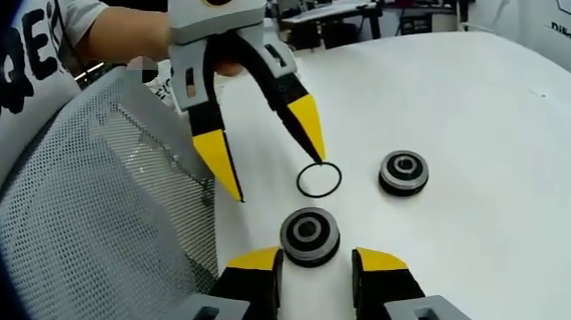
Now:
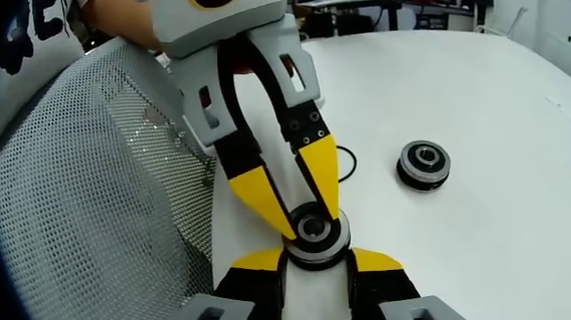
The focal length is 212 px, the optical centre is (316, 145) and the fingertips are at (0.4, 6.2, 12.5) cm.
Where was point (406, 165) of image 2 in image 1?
[385, 176]
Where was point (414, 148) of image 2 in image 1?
[392, 159]
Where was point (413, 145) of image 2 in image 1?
[392, 156]
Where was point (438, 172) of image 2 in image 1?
[416, 179]
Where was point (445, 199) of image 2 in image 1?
[427, 202]
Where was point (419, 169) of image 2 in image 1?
[398, 178]
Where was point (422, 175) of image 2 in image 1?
[401, 183]
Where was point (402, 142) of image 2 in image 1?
[382, 154]
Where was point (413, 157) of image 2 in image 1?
[392, 167]
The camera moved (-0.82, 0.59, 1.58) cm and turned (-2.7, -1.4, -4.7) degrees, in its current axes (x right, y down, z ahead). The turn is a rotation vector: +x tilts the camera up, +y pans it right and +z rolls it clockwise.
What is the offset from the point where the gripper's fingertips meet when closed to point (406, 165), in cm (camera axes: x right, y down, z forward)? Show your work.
Same point in image 1: (385, 176)
Lens distortion: too large to triangulate
Estimated depth ≈ 14.5 cm
Right of the camera ≈ 6.5 cm
Down from the camera ≈ 1.5 cm
Offset = (right, down, depth) - fingertips = (6.5, 1.5, 14.5) - (0.4, 6.2, 12.5) = (6.1, -4.7, 2.0) cm
Between the fingers? no
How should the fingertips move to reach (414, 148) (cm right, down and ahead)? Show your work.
Same point in image 1: (392, 159)
Lens distortion: too large to triangulate
Estimated depth ≈ 15.6 cm
Right of the camera ≈ 7.7 cm
Down from the camera ≈ 0.3 cm
Offset = (right, down, depth) - fingertips = (7.7, 0.3, 15.6) - (0.4, 6.2, 12.5) = (7.3, -5.9, 3.1) cm
Between the fingers? no
